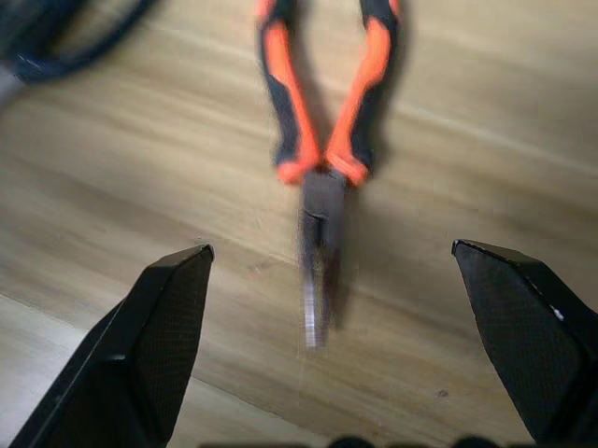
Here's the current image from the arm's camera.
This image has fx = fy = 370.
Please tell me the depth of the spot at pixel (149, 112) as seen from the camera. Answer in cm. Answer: 16.8
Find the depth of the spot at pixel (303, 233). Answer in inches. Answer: 5.7
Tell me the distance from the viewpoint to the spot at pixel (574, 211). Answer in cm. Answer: 15.1
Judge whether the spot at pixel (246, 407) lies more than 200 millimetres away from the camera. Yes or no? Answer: No.
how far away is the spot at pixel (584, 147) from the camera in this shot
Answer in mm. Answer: 155
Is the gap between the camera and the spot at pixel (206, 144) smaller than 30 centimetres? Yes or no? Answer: Yes.
